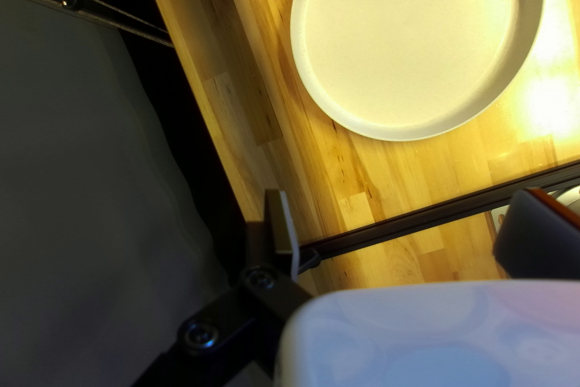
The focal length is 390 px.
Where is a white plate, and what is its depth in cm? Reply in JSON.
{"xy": [409, 62], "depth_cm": 43.0}
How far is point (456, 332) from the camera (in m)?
0.069
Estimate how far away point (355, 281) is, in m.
0.519
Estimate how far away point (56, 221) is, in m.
0.405
